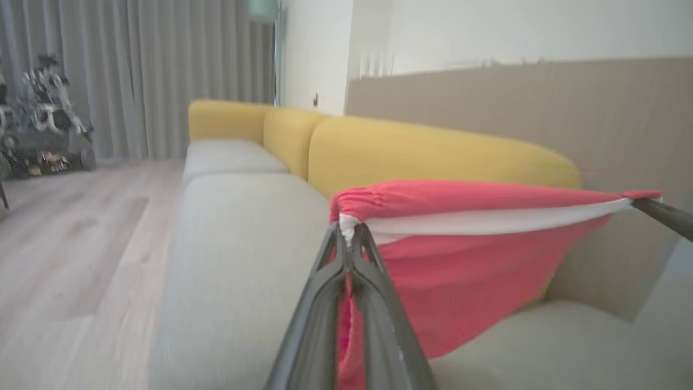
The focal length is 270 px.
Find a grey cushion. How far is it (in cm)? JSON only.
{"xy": [206, 160], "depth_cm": 157.0}
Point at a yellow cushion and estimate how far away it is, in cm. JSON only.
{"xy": [289, 123], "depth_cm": 170.7}
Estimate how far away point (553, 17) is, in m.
0.875
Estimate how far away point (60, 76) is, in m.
2.076
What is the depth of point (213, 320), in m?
0.449
